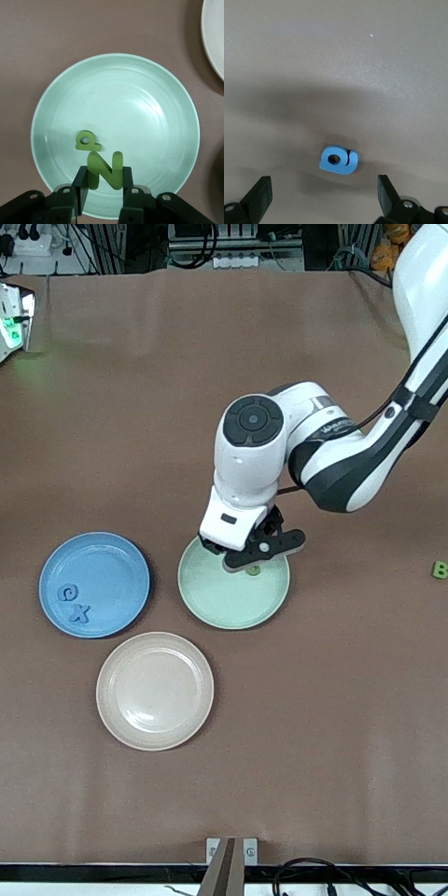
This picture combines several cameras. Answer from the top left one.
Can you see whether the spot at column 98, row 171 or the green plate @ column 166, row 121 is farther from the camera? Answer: green plate @ column 166, row 121
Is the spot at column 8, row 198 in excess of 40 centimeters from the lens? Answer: No.
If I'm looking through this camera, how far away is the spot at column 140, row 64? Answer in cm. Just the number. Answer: 21.1
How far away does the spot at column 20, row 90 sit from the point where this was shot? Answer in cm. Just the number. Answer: 22.7
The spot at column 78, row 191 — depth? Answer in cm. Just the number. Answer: 12.6
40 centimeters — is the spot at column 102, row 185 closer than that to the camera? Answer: Yes.
